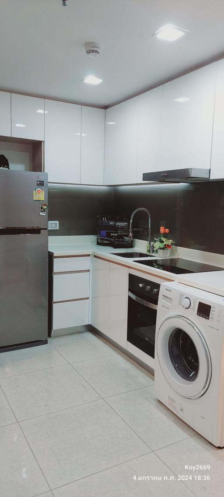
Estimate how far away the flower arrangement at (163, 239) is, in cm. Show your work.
Edge pixels: (163, 226), (163, 249)
Actual size ≈ 21.9 cm
Apparent size = 249 - 226 = 23 px
Focal length ≈ 350 px
Distance from the camera = focal length × actual size / apparent size = 350 × 21.9 / 23 = 333.3 cm
